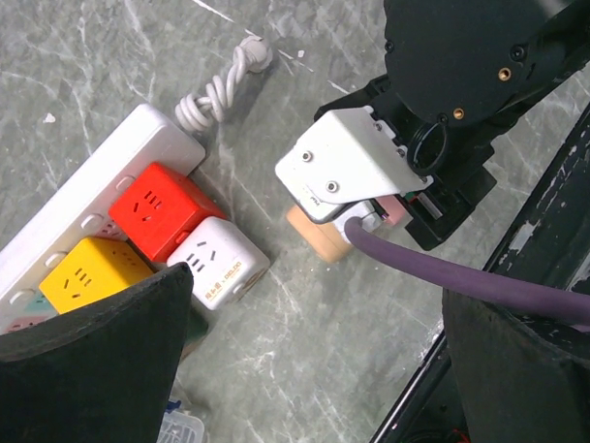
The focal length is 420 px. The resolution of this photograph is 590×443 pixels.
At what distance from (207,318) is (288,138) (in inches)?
7.34

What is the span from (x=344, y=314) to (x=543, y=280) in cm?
18.3

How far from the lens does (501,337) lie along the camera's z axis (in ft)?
0.298

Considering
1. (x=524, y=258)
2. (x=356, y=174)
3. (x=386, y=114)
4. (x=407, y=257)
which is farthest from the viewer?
(x=524, y=258)

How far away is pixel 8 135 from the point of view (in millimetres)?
445

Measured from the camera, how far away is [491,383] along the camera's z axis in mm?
97

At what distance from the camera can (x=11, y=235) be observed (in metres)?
0.436

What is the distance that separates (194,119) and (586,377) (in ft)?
1.146

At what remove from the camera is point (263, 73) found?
411 millimetres

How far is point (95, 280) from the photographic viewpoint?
1.147ft

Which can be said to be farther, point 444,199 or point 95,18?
point 95,18

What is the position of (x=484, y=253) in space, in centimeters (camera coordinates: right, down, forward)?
(17.4, 2.9, 36.8)

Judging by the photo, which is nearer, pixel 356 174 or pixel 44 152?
pixel 356 174

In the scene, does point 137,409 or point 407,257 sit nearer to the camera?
point 137,409

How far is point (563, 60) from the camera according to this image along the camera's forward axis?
152 millimetres

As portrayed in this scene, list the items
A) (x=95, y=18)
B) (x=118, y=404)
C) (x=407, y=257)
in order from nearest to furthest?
(x=118, y=404) < (x=407, y=257) < (x=95, y=18)

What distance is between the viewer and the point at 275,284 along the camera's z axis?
0.394 meters

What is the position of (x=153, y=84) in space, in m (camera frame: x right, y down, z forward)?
(-0.138, -0.135, 0.427)

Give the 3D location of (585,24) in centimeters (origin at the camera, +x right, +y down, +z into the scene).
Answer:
(11.1, -7.5, 14.9)

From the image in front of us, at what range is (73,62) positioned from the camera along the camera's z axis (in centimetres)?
44.1

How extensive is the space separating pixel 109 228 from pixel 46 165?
4.79 inches

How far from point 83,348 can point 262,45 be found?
1.108ft

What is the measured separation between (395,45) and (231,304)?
299 mm
